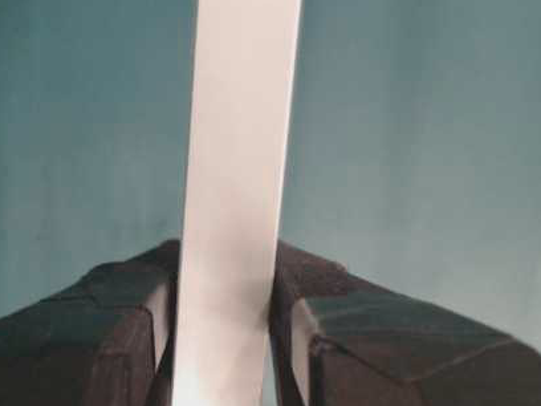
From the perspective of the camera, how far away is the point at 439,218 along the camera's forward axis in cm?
44.4

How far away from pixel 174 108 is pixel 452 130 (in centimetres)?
14.2

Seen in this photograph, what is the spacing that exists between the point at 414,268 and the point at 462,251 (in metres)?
0.026

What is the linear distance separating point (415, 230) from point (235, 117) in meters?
0.329

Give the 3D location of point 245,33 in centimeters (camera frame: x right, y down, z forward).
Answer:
(-0.4, -2.5, 12.4)

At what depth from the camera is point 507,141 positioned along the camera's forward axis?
437 mm

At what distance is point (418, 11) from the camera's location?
0.422 m

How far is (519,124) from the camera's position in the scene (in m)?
0.435

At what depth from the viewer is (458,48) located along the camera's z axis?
42.6 cm

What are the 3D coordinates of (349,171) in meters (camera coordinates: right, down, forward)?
(0.041, -0.016, 0.438)

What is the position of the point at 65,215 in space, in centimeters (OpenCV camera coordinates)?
(-10.8, 0.7, 43.9)

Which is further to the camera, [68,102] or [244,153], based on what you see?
[68,102]

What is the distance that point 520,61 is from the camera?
42.9 centimetres

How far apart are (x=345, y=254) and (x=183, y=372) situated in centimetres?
31.2

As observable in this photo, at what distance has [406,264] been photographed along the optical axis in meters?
0.448

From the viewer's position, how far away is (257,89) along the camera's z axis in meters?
0.126

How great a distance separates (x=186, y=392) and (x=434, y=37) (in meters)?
0.322

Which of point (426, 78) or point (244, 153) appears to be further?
point (426, 78)

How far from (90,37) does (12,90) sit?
4.9 centimetres

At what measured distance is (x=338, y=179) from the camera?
439 millimetres

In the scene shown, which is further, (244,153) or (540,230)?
(540,230)
